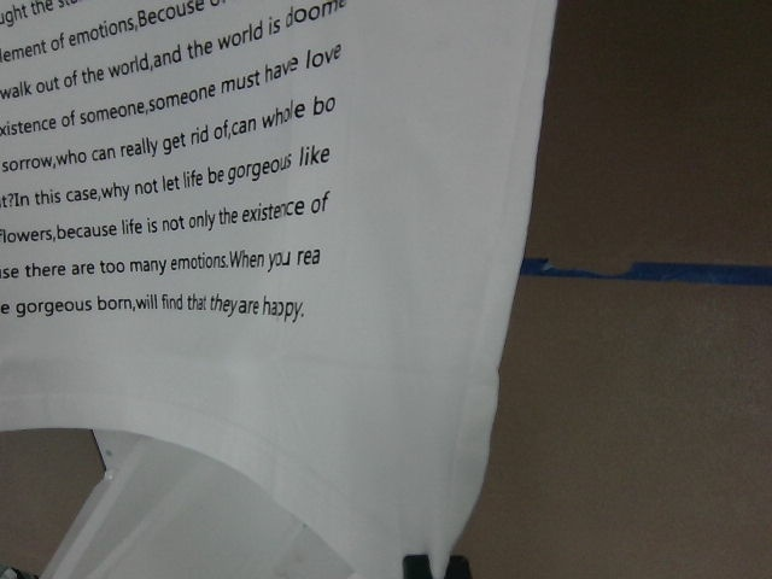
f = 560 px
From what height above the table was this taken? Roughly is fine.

about 0.29 meters

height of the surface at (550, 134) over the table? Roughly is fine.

about 0.00 meters

